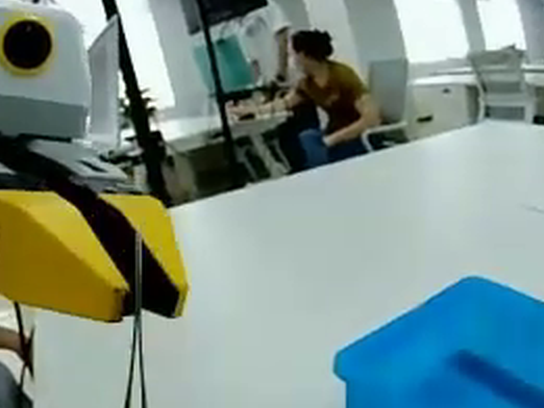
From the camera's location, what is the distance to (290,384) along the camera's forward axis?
0.27m

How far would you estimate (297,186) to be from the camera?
75.9 centimetres

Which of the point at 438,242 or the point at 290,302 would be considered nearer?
the point at 290,302

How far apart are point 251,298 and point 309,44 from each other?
6.047 feet

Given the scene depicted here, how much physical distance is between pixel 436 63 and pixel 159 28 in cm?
321.4

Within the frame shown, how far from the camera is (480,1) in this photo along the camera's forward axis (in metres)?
5.27

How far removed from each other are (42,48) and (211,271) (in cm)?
33.2

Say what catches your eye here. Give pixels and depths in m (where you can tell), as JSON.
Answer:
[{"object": "tweezers", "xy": [130, 394]}, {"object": "seated person", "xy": [324, 90], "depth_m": 2.143}]

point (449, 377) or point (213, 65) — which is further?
point (213, 65)

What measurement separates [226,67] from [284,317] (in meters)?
1.72

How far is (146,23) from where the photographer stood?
3932mm

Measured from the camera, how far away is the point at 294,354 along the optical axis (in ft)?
0.98

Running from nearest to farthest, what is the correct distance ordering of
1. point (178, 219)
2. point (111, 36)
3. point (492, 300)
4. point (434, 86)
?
point (492, 300) → point (178, 219) → point (111, 36) → point (434, 86)

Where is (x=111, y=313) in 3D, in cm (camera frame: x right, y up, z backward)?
(-3.4, -2.4, -8.9)

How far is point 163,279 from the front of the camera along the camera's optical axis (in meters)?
0.10

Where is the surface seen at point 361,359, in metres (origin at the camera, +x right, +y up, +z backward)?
(0.048, -0.075, -0.209)

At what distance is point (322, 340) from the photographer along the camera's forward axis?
12.33 inches

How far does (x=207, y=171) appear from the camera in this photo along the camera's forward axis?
278.2cm
